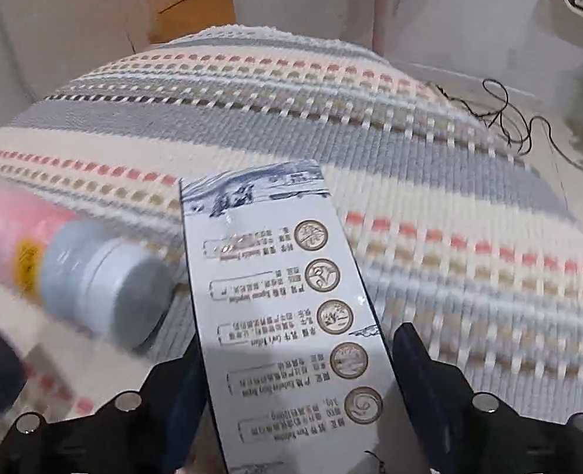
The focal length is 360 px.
**Question:** Can you tell me whether point [227, 268] or point [448, 355] is closer to the camera? Tell me briefly.
**Answer:** Point [227, 268] is the nearer one.

**Question:** Which is nearer to the camera, would you say: point [299, 309] or point [71, 44]? Tell me briefly.
**Answer:** Point [299, 309] is nearer the lens.

**Question:** How far back is point [571, 114] relative to point [310, 282], as seen by the camera? Tell me briefly.
**Answer:** 120.3 cm.

**Question:** Has point [160, 254] got more than 10 cm of space between it and the camera? True or false?
**Answer:** true

**Question:** Point [227, 268] is how far from point [310, 282]? Tell me briefly.
**Answer:** About 2.6 cm.

